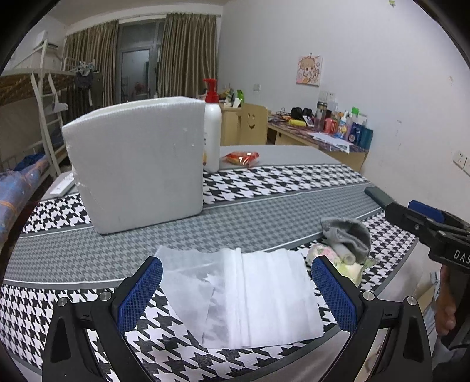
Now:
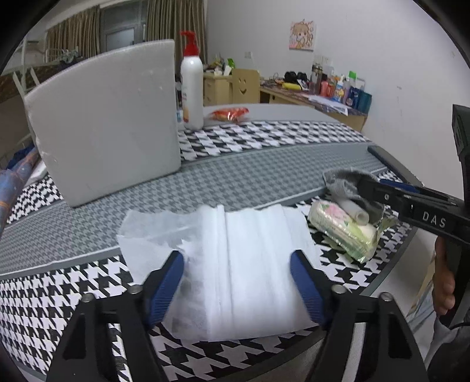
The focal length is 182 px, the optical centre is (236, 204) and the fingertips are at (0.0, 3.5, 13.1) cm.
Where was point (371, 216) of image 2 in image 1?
[358, 257]
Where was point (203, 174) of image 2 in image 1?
[221, 219]
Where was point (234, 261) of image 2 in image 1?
[249, 292]
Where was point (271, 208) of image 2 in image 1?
[278, 251]
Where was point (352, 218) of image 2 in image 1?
[341, 259]
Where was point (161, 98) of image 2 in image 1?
[191, 153]
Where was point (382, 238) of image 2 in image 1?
[368, 273]
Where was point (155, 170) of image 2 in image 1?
[180, 213]
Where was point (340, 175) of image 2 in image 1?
[334, 224]
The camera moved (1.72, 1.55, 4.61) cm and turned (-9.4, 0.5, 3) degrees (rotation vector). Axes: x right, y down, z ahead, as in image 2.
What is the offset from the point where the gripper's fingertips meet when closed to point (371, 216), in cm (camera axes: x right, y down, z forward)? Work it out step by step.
Same point in image 1: (358, 257)
Lens distortion: too large to triangulate
Estimated depth ≈ 14.8 cm
Right of the camera ≈ 13.9 cm
Down from the camera ≈ 1.2 cm
Offset = (right, down, depth) − fingertips = (13.9, 1.2, 14.8) − (0.0, 3.5, 13.1) = (13.9, -2.3, 1.7) cm
Between the fingers? no
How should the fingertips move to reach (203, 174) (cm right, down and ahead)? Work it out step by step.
Same point in image 1: (221, 219)
Lens distortion: too large to triangulate
Estimated depth ≈ 21.9 cm
Right of the camera ≈ -4.1 cm
Down from the camera ≈ -3.7 cm
Offset = (right, down, depth) − fingertips = (-4.1, -3.7, 21.9) − (0.0, 3.5, 13.1) = (-4.1, -7.2, 8.8) cm
Between the fingers? no
